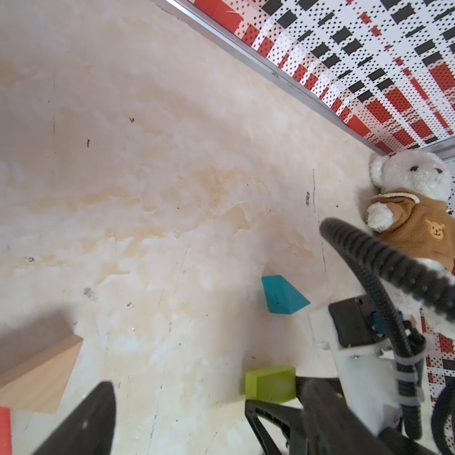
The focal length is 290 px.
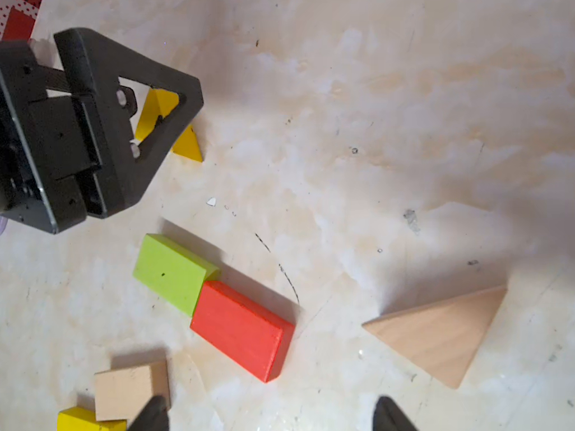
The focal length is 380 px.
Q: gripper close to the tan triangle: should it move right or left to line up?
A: right
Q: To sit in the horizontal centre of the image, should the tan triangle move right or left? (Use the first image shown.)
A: right
